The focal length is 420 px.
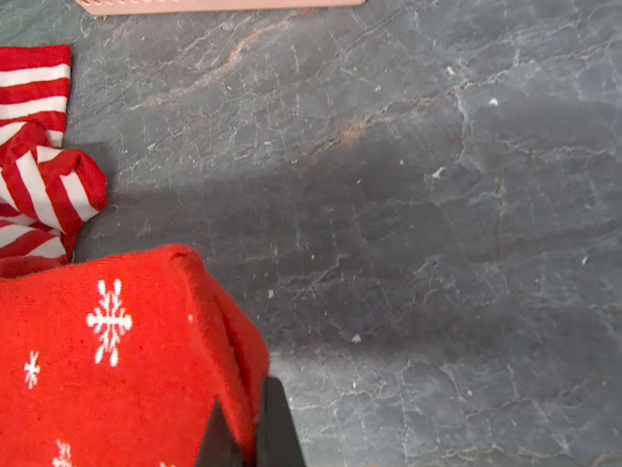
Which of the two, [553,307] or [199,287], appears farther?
[553,307]

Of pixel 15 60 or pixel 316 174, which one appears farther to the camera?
pixel 15 60

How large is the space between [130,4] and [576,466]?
403 millimetres

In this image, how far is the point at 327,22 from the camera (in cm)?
28.9

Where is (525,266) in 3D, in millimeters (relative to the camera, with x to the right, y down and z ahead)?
(101, 13, 226)

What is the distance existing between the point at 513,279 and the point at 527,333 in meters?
0.023

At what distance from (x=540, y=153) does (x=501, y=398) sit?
115mm

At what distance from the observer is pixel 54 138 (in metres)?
0.331

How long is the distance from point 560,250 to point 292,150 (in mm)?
150

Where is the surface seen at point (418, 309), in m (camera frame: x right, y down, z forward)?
(0.052, 0.035, 0.233)

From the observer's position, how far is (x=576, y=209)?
226mm

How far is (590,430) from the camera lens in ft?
0.677

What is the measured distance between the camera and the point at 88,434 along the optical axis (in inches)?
4.74

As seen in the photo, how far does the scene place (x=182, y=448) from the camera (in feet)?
0.340

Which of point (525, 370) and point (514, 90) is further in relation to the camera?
point (514, 90)

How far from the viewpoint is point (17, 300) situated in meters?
0.142

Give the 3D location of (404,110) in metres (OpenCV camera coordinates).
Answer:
(0.054, -0.071, 0.259)

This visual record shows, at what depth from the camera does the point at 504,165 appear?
0.783ft

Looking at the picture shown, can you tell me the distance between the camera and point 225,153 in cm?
28.6

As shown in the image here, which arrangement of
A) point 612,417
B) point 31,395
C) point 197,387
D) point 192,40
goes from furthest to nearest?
point 192,40
point 612,417
point 31,395
point 197,387

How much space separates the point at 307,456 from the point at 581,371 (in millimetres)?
130

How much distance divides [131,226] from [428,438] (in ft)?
0.728

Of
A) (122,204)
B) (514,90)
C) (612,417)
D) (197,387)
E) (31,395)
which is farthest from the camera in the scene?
(122,204)
